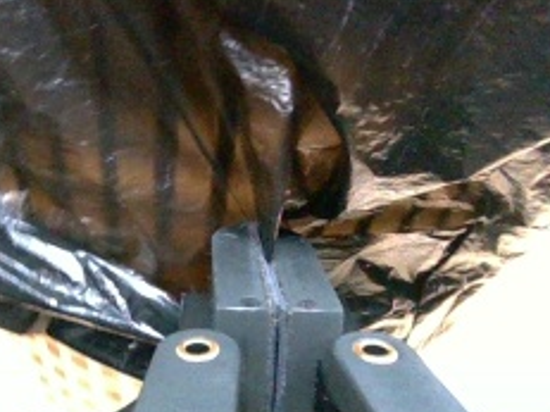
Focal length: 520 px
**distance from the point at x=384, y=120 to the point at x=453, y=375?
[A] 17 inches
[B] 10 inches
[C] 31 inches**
B

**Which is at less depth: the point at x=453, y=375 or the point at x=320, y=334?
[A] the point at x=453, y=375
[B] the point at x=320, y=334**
B

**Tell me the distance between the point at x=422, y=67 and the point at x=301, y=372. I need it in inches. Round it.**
2 inches

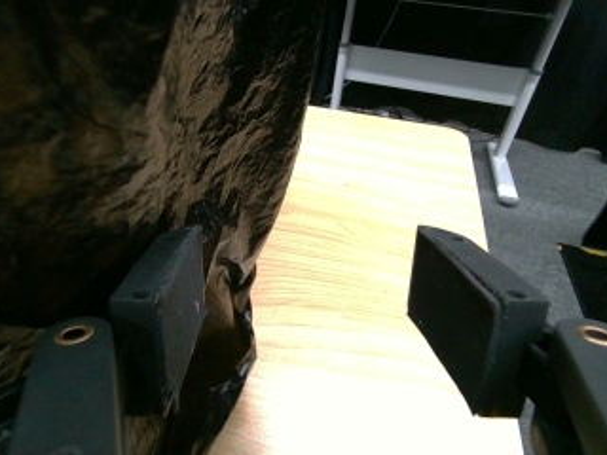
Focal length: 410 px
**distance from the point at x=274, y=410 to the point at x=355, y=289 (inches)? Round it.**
4 inches

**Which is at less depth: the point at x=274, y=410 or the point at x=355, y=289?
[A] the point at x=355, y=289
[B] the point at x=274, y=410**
B

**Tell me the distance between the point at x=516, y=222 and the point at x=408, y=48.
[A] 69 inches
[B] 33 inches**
B

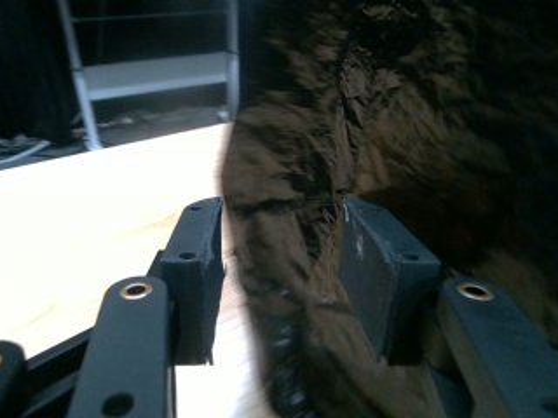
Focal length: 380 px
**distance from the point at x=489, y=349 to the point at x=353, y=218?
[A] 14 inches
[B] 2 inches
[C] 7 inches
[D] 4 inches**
B

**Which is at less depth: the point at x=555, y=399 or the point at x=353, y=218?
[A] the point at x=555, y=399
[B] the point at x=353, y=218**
A

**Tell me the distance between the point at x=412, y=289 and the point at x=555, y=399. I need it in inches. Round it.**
1 inch

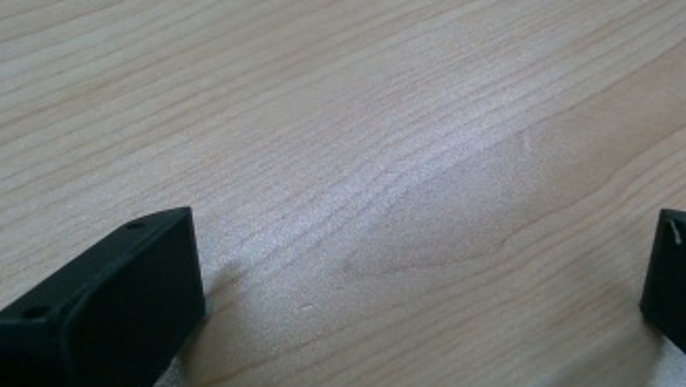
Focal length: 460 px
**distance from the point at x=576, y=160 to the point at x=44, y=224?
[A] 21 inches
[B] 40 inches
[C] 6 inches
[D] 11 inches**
C

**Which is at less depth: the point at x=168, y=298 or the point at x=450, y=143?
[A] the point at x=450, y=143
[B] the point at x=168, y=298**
B

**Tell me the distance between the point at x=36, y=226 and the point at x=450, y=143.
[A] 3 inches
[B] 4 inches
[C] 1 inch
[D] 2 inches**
B

